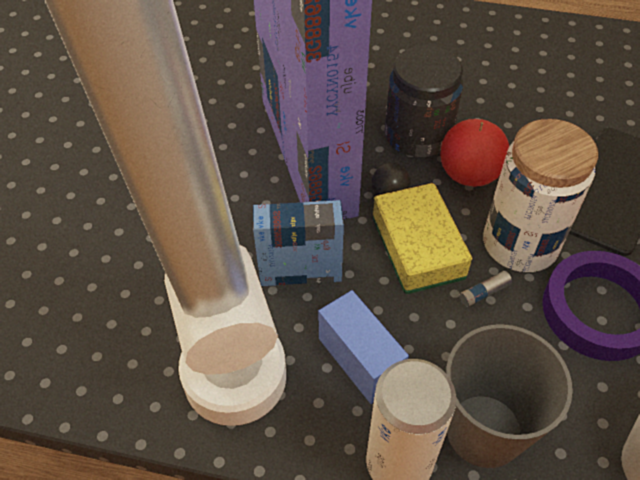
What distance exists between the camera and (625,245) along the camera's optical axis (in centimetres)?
69.7

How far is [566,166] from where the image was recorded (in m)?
0.584

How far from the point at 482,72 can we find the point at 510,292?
31.0 centimetres

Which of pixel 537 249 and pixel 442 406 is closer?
pixel 442 406

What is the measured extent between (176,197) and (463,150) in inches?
15.61

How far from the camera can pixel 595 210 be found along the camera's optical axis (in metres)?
0.722

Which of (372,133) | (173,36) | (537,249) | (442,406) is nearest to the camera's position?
(173,36)

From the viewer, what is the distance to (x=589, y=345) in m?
0.622

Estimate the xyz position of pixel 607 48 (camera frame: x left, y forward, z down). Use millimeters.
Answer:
(-353, 884, -235)

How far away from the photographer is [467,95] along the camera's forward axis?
0.835 meters

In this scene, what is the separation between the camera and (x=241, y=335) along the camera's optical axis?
0.497 m

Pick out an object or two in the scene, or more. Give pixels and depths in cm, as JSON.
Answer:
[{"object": "ball", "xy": [390, 179], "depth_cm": 71.1}]

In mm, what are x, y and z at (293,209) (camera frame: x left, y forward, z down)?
(23, 620, -26)

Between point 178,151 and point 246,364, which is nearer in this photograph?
point 178,151

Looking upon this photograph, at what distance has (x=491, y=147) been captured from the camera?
0.705 m

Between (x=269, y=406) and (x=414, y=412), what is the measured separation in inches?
6.69

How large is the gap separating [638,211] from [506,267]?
0.153 metres

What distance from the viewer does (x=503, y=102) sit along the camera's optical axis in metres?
0.828
